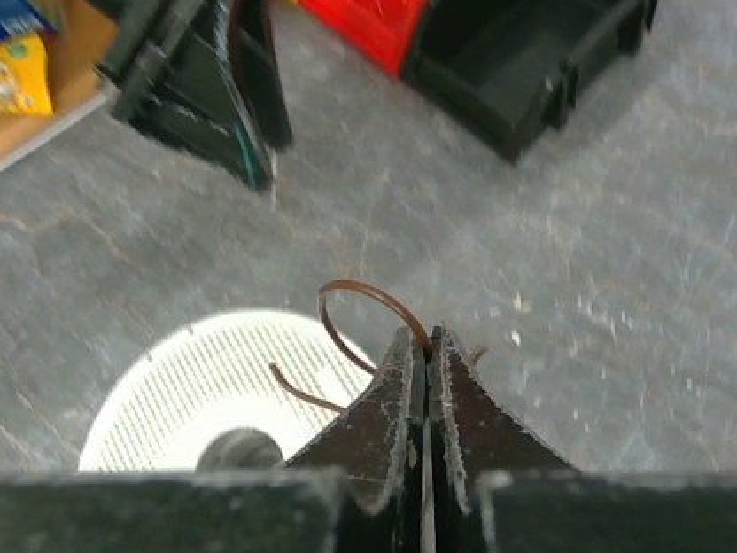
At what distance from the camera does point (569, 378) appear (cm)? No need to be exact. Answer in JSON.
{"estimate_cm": 45}
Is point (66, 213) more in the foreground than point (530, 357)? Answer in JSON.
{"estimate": false}
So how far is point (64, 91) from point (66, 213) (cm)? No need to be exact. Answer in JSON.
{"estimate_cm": 11}
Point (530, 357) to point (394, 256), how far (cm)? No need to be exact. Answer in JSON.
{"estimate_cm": 12}
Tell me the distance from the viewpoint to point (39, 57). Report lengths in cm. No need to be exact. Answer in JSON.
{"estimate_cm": 59}
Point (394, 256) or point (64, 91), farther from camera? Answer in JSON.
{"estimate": "point (64, 91)"}
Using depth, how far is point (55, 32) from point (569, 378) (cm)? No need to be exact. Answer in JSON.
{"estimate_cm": 52}
